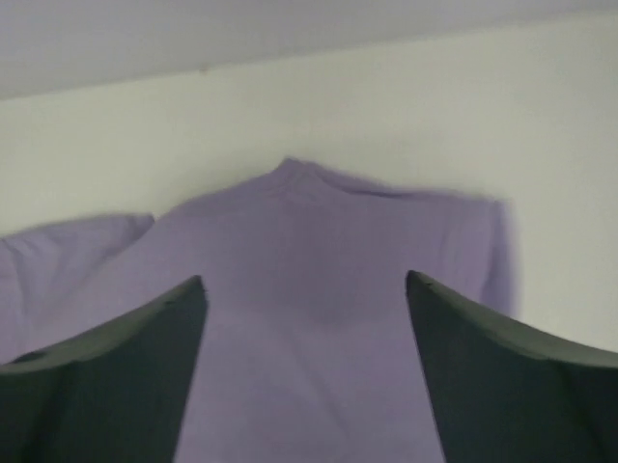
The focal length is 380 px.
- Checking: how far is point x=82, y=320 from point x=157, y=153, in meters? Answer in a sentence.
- In the real scene, point x=82, y=320 and point x=157, y=153 are separated by 0.185 meters, point to point.
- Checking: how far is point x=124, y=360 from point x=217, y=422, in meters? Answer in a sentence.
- In the real scene, point x=124, y=360 and point x=217, y=422 are separated by 0.310 meters, point to point.
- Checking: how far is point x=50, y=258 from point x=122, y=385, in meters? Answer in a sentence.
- In the real scene, point x=50, y=258 and point x=122, y=385 are separated by 0.382 meters, point to point.
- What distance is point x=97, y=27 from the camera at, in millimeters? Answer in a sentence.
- The estimated depth of point x=97, y=27 from the camera is 331 millimeters.
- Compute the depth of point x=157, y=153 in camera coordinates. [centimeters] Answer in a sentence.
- The camera sees point x=157, y=153 at a depth of 39.9 centimeters.
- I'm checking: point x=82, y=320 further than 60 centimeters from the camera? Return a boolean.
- False
